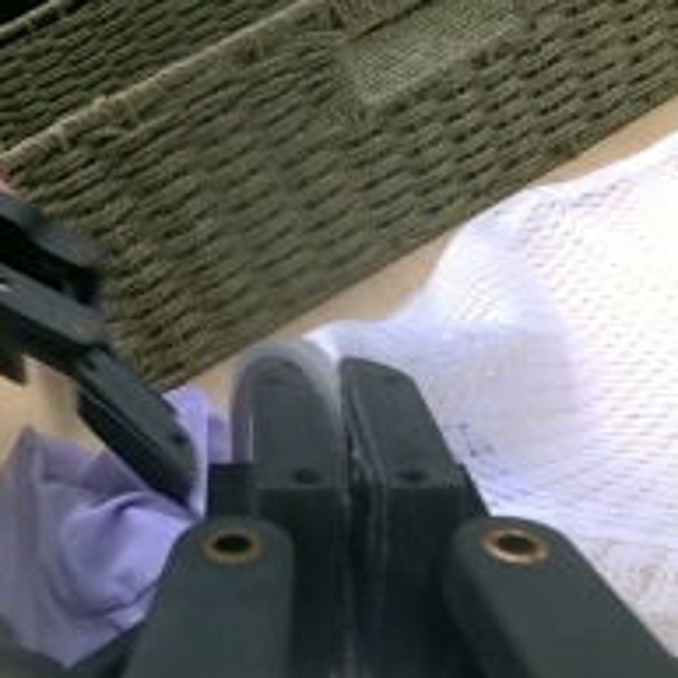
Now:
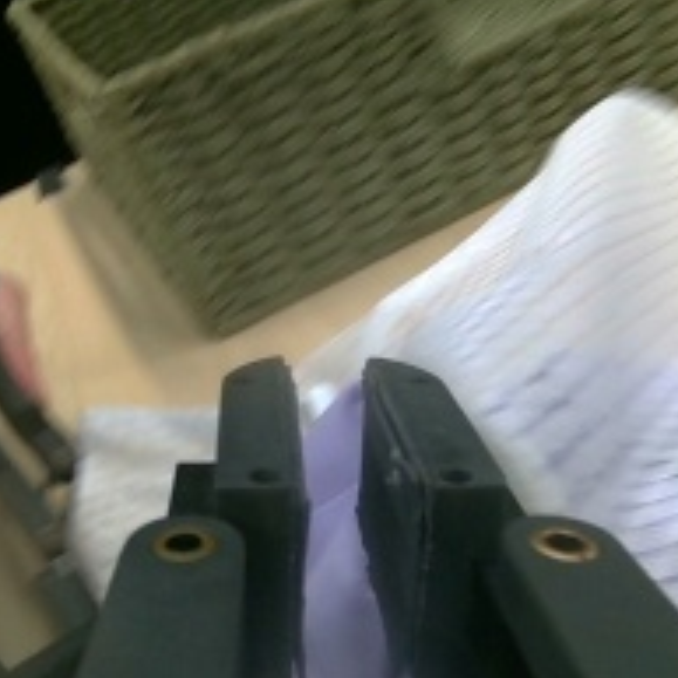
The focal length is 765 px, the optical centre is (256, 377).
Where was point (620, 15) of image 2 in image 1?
[542, 43]
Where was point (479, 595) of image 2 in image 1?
on the gripper
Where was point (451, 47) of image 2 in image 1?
[358, 92]
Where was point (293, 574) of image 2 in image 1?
on the gripper
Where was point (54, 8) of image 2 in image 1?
out of view
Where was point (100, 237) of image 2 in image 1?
hidden
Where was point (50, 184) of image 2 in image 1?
out of view
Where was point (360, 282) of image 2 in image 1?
[282, 339]
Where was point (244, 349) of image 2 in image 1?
hidden
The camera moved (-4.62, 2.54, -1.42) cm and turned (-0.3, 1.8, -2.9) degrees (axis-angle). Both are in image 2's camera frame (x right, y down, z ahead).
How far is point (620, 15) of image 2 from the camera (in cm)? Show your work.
In image 1: (542, 43)
Lens distortion: small
Without the rotation = (542, 43) rotated by (0.3, -1.8, 2.9) degrees = (532, 56)
Disparity in x = 532 - 620 = -88 px
Pixels from centre = 532 - 256 = 276 px
Depth = (focal length · move right - pixels from centre · move ahead) / disparity = (765 · (-4.62) - 276 · (-1.42)) / (-88) = (-3534.3 - (-391.92)) / (-88) = -3142.38 / (-88) = 35.7 cm
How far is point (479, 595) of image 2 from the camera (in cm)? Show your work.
In image 1: it moves with the camera, so can't triangulate
Depth by eye ≈ 7.4 cm
